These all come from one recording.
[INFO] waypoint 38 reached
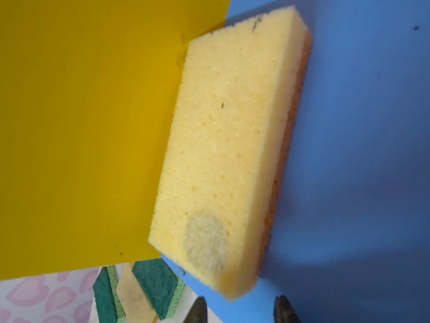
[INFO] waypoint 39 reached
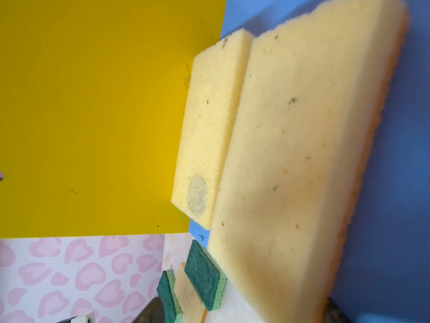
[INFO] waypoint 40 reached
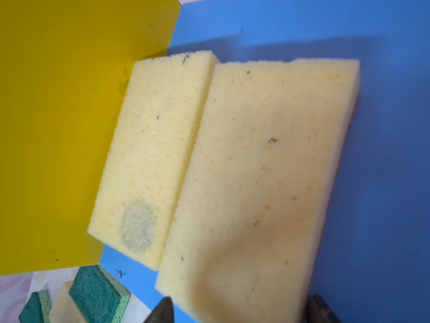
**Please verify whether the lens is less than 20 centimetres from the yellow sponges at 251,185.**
yep

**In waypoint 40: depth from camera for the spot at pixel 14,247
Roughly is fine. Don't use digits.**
fourteen centimetres

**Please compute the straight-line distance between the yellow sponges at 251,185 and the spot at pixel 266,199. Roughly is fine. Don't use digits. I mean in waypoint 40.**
one centimetre

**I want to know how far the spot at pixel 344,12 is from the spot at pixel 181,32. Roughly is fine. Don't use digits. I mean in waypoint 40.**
twelve centimetres

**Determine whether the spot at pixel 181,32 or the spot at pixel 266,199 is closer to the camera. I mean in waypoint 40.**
the spot at pixel 266,199

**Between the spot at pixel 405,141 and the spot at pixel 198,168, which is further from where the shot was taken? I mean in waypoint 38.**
the spot at pixel 198,168

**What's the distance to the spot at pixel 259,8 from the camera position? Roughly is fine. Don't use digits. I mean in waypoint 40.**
fifteen centimetres

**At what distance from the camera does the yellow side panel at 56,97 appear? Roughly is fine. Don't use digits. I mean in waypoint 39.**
sixteen centimetres

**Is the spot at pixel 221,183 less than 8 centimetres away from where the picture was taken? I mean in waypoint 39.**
nope

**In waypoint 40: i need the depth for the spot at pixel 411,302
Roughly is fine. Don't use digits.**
seven centimetres

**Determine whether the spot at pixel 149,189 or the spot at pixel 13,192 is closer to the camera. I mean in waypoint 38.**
the spot at pixel 13,192

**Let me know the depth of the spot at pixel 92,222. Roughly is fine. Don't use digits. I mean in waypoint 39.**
seventeen centimetres

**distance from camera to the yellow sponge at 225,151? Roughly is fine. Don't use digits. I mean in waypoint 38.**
ten centimetres

